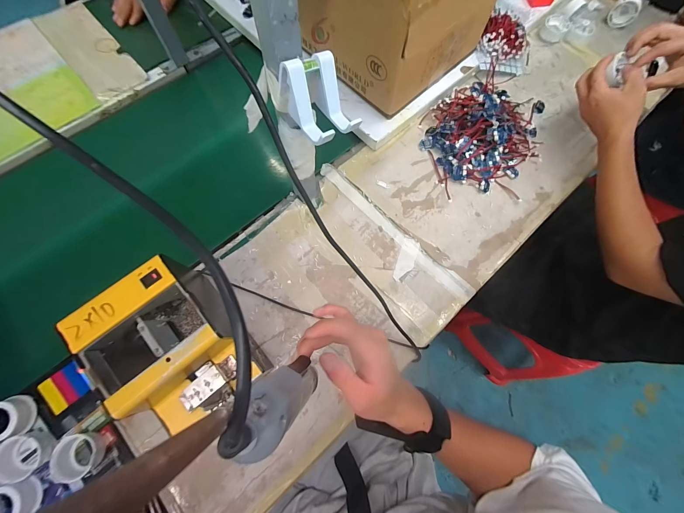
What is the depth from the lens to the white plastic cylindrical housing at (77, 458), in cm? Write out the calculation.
Opposite edges: (50, 457), (103, 457)
Real span parallel to the image plane ~ 7.0 cm
Span in pixels = 103 - 50 = 53 px
Focal length ~ 290 px
Depth = focal length * real span / span in pixels = 290 * 7.0 / 53 = 38.3 cm
